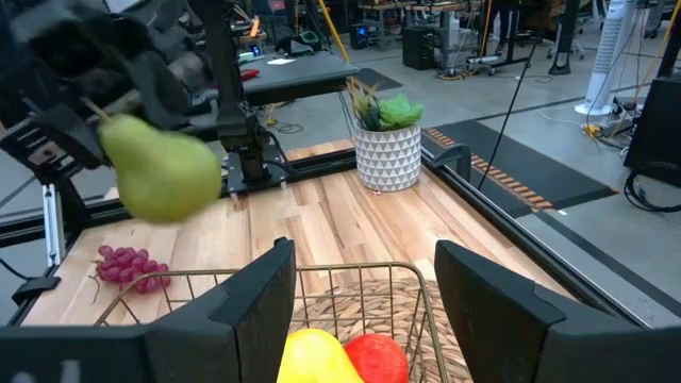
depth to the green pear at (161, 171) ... 24 cm
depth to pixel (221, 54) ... 59 cm
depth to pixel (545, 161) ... 233 cm
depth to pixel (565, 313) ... 6 cm
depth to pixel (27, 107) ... 28 cm
